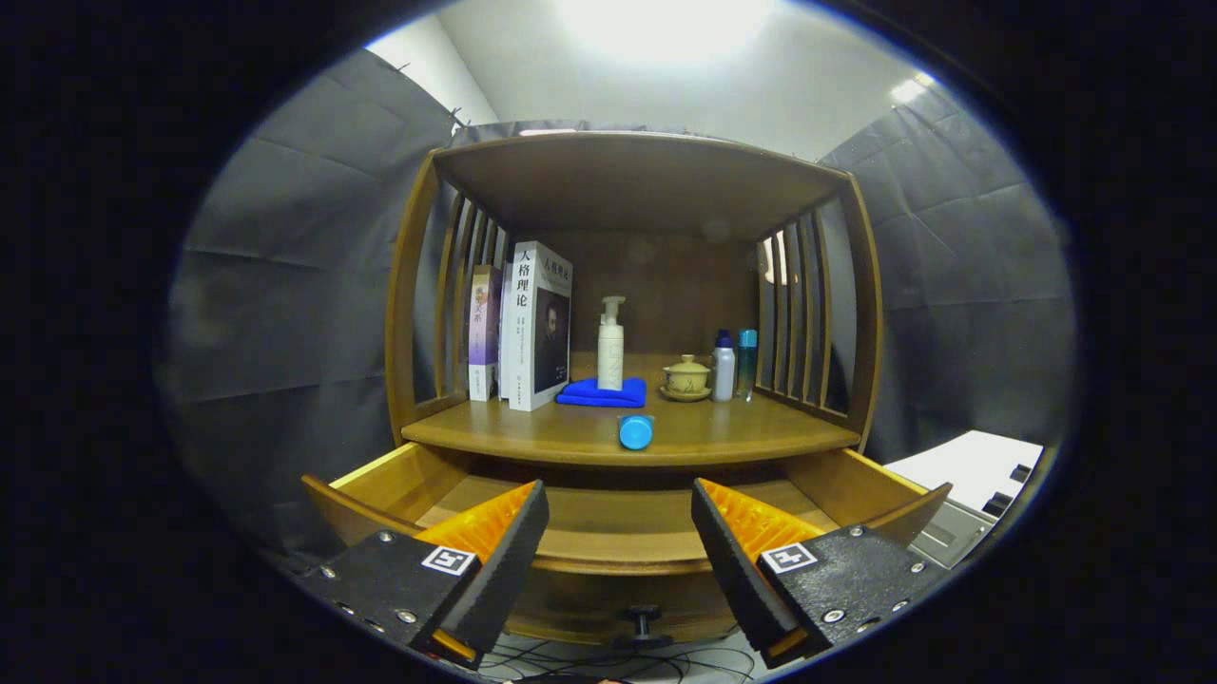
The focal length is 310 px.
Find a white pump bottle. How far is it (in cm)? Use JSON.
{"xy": [610, 343], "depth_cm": 52.6}
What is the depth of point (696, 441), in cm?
31.7
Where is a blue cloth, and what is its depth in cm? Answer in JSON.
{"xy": [581, 392], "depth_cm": 48.4}
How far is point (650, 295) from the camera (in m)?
0.641
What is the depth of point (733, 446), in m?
0.297
